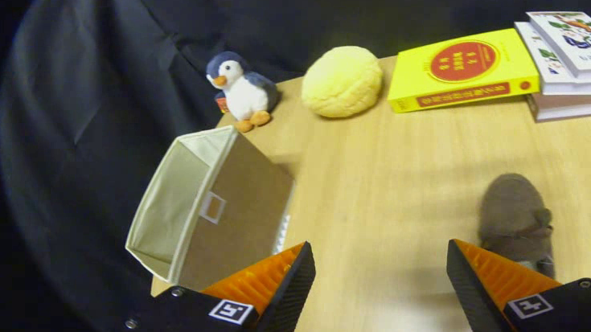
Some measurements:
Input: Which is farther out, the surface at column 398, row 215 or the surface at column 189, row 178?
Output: It would be the surface at column 189, row 178.
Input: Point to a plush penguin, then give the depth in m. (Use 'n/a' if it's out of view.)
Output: column 242, row 92, 0.630 m
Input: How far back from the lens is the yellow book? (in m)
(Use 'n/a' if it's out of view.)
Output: I'd say 0.351 m.
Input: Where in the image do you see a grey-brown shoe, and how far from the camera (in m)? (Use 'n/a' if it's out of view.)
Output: column 515, row 218, 0.188 m
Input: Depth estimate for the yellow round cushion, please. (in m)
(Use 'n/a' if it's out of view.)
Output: The camera is 0.442 m from the yellow round cushion.
